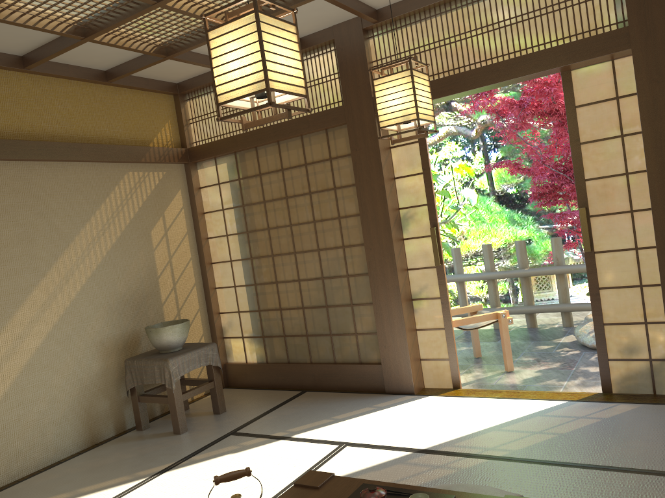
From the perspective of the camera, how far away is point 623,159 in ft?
12.4

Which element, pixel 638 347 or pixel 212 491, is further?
pixel 638 347

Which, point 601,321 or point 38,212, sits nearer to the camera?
point 601,321

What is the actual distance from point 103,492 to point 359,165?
2.90 m

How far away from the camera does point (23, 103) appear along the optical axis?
14.1 ft

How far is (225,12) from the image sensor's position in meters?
1.96

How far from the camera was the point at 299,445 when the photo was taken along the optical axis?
3832 mm

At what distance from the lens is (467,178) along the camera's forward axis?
10.2 m

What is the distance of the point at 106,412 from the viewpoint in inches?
182

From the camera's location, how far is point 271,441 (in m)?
3.98

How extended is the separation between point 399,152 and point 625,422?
248 cm

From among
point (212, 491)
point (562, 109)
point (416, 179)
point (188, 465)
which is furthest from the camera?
point (562, 109)

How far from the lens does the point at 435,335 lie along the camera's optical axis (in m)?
4.63

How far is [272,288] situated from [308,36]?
7.27 ft

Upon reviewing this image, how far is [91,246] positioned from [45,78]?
4.44ft

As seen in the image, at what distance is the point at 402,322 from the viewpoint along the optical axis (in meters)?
4.55

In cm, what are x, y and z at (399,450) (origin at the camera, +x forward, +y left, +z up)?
(350, -41, -123)

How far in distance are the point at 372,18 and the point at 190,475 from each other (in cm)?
343

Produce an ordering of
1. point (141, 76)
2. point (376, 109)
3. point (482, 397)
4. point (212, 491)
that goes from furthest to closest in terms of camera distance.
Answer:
point (141, 76) → point (482, 397) → point (212, 491) → point (376, 109)

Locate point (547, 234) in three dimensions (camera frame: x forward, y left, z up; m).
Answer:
(9.90, -3.70, 0.25)

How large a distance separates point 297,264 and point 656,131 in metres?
2.94

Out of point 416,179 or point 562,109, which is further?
point 562,109

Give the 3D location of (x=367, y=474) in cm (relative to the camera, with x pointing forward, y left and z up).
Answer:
(323, -20, -127)
